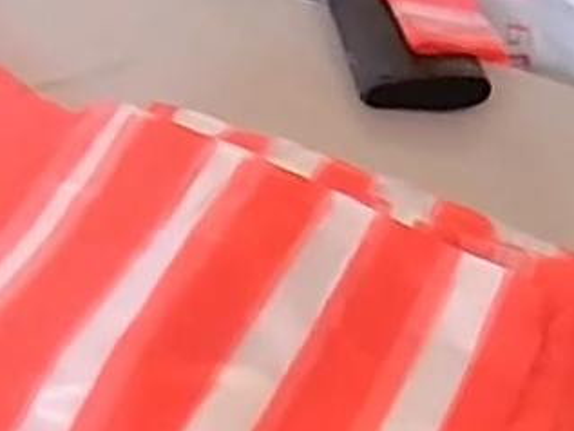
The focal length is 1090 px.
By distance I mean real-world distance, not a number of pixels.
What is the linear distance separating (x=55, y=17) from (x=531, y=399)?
0.526m

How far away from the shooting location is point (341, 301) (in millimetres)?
544

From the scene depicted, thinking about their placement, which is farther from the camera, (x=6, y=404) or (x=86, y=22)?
(x=86, y=22)

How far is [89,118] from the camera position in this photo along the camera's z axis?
60.5 centimetres

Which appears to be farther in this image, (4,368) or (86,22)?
(86,22)

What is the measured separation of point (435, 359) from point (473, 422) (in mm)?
36

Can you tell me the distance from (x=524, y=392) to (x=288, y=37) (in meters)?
0.405

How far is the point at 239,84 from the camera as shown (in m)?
0.822

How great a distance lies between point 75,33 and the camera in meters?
0.861

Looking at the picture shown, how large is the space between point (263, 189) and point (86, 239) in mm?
96

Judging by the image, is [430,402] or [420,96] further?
[420,96]

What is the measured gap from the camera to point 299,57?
2.730 feet

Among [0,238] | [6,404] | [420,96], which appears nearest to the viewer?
[6,404]

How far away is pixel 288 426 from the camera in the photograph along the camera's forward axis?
515mm

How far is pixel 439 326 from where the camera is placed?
542mm

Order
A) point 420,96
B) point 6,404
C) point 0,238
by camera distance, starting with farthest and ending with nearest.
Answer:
point 420,96 > point 0,238 > point 6,404

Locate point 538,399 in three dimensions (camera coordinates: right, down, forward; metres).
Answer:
(0.120, 0.088, 0.526)

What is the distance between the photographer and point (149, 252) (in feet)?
1.803

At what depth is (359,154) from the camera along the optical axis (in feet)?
2.572

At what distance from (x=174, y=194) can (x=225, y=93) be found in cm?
26.4

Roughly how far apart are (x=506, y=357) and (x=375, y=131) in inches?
11.75

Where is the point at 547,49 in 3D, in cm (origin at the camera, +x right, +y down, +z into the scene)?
(21.3, -13.6, 89.7)

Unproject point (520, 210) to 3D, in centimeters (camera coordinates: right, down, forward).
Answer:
(16.2, -0.3, 76.2)
